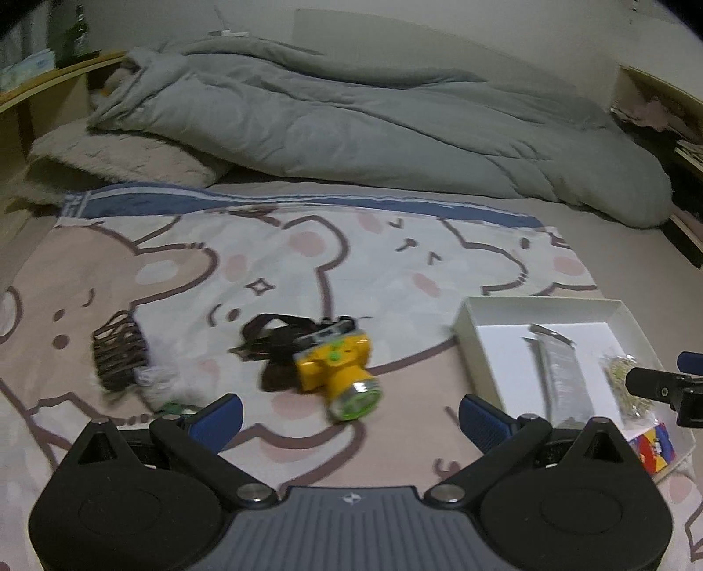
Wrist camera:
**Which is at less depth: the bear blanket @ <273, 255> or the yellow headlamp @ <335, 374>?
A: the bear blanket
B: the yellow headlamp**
B

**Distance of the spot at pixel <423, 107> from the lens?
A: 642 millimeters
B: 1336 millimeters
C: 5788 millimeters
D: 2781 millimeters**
A

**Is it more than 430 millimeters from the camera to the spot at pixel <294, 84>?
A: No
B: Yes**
B

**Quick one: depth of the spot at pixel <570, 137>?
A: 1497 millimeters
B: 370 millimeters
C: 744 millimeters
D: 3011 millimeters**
C

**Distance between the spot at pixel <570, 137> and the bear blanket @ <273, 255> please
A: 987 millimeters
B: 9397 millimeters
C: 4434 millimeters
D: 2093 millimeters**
A

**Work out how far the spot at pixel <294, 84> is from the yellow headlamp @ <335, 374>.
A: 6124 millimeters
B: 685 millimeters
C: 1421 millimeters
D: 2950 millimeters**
B

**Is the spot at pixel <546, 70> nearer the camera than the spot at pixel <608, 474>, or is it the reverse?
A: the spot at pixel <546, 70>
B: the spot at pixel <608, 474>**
B

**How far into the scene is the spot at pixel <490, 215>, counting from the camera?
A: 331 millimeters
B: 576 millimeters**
B

